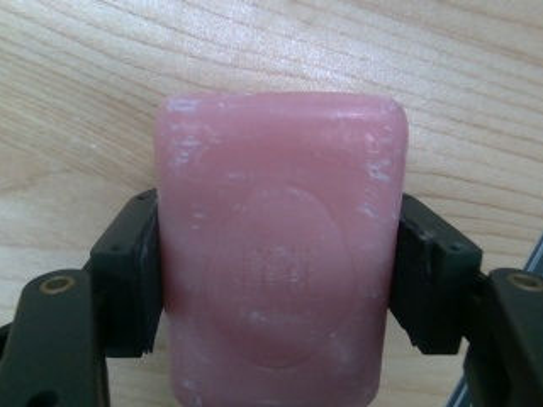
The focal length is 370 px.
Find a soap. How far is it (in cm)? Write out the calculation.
Position in the image: (282, 246)
Edge pixels: (162, 250), (394, 250)
Apparent size = 394 - 162 = 232 px
True size ~ 4.8 cm
Depth = focal length * true size / apparent size = 370 * 4.8 / 232 = 7.7 cm
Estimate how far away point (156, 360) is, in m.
0.118
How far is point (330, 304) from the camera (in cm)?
7.4
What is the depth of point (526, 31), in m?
0.095
